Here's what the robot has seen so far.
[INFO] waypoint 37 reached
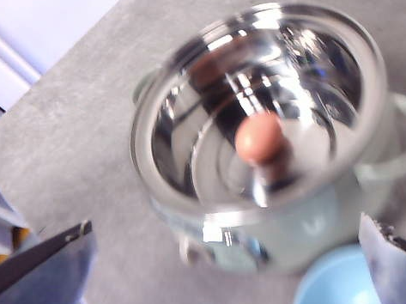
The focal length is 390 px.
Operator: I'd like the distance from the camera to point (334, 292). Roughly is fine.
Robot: Around 329 mm.
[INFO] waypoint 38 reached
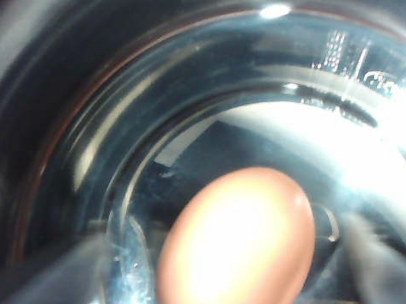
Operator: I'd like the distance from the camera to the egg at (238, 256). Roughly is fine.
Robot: Somewhere near 99 mm.
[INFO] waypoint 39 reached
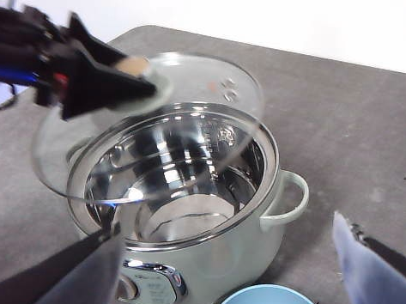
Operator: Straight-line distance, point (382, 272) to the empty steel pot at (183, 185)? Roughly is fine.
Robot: Estimated: 458 mm.
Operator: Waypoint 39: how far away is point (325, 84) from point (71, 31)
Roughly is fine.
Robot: ~529 mm
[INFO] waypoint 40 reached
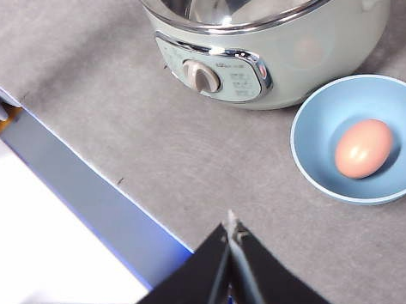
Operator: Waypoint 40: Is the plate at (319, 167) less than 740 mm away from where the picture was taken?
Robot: Yes.
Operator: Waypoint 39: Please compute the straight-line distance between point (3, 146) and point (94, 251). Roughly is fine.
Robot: roughly 730 mm
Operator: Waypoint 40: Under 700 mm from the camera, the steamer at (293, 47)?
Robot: Yes.
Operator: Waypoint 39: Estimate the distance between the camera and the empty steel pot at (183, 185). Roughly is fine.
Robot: Approximately 549 mm.
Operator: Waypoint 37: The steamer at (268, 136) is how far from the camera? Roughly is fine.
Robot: 378 mm from the camera.
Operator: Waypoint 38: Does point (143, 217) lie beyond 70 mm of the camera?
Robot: Yes.
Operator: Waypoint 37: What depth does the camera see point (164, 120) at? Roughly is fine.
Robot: Close to 417 mm.
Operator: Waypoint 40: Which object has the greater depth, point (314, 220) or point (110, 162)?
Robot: Looks like point (110, 162).
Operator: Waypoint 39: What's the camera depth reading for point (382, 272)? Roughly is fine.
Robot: Approximately 98 mm.
